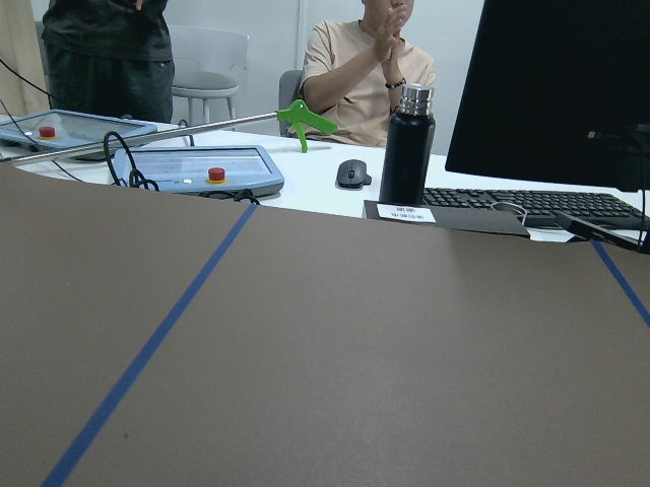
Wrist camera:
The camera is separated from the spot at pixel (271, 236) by 50.2 cm.
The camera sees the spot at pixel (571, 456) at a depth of 27.9 cm.
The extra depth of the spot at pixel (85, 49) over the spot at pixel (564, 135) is 76.0 cm.
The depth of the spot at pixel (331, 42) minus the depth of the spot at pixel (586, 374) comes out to 119.8 cm.
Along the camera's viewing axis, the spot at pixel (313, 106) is 151.9 cm out.
